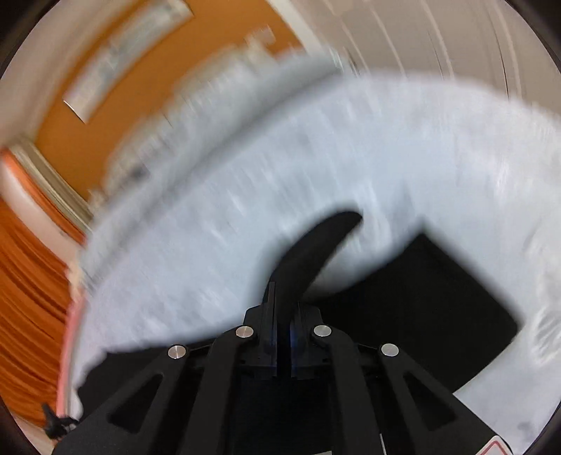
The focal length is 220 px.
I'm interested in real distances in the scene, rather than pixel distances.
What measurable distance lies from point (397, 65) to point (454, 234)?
1.440m

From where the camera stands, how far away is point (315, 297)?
6.68 inches

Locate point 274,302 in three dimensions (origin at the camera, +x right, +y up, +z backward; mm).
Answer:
(-3, -33, -105)

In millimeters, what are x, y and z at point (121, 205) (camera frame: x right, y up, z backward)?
(-750, 142, -810)

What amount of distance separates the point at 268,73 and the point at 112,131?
5.733 feet

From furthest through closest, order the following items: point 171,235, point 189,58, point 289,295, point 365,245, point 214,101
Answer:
point 189,58 → point 214,101 → point 171,235 → point 365,245 → point 289,295

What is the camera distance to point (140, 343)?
281 millimetres

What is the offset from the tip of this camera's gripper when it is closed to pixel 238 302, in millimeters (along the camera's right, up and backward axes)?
(-46, -33, -87)

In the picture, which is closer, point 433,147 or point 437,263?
point 437,263

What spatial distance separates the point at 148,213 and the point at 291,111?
0.670 meters

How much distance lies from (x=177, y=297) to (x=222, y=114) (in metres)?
0.587

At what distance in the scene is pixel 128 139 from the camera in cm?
135.6

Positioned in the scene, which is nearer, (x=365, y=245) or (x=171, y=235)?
(x=365, y=245)

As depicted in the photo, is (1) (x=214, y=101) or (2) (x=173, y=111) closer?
(1) (x=214, y=101)

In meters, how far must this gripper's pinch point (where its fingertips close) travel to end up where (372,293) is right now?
0.065

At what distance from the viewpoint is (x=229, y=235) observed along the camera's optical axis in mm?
306

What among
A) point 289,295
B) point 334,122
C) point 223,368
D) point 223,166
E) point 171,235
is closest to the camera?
point 223,368

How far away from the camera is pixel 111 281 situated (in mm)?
636

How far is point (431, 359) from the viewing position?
0.296 feet

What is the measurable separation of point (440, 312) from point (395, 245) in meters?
0.067

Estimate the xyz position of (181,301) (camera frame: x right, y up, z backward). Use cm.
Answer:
(-14.4, -9.4, -28.0)

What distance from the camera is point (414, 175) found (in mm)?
183

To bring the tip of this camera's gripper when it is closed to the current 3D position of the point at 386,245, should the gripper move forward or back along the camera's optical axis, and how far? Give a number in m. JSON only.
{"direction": "forward", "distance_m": 0.032}

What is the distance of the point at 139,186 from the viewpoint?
761 mm

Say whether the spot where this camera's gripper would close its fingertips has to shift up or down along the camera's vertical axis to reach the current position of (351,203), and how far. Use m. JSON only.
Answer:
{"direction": "up", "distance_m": 0.069}

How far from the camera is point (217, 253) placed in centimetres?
29.7

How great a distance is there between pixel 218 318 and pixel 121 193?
116.7 cm
